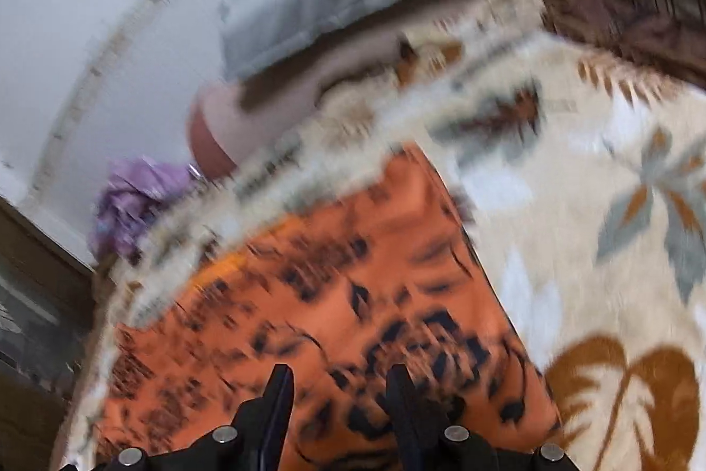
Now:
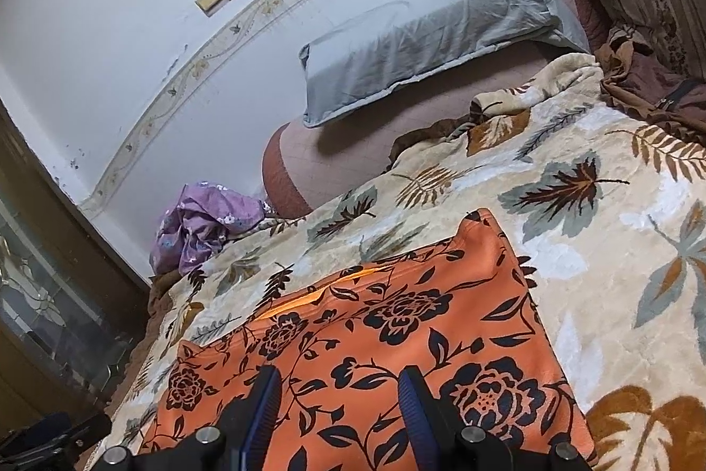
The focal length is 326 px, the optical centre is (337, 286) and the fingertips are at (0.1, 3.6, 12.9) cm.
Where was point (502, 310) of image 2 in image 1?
[432, 253]
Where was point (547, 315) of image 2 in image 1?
[490, 255]
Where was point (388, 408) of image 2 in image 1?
[311, 380]
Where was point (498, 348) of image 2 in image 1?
[428, 298]
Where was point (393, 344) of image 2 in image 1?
[311, 303]
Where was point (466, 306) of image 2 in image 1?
[391, 253]
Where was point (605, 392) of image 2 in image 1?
[567, 344]
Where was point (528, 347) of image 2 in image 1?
[465, 294]
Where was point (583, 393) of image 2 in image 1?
[539, 345]
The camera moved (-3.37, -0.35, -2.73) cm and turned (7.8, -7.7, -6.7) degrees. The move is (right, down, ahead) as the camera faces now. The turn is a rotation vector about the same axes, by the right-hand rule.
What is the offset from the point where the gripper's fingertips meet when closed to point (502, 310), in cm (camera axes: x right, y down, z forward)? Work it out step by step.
Match in image 1: (432, 253)
Lens distortion: too large to triangulate
Depth ~ 20.5 cm
Right of the camera ~ 11.5 cm
Down from the camera ~ 1.6 cm
From the fingertips = (right, down, depth) - fingertips = (11.5, 1.6, 20.5) - (0.1, 3.6, 12.9) = (11.4, -2.0, 7.6) cm
Is that point where the fingertips would close? no
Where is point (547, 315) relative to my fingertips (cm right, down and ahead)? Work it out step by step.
Match in image 1: (490, 255)
Lens distortion: too large to triangulate
Depth ~ 21.1 cm
Right of the camera ~ 16.1 cm
Down from the camera ~ 2.3 cm
From the fingertips = (right, down, depth) - fingertips = (16.1, 2.3, 21.1) - (0.1, 3.6, 12.9) = (16.0, -1.3, 8.2) cm
Is that point where the fingertips would close? no
